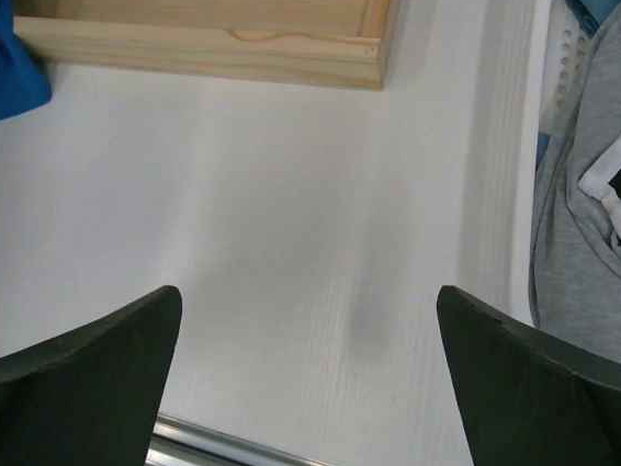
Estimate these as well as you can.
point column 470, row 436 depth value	12 centimeters
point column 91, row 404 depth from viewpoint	9 centimeters
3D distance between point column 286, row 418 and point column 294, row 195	18 centimeters
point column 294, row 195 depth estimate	37 centimeters
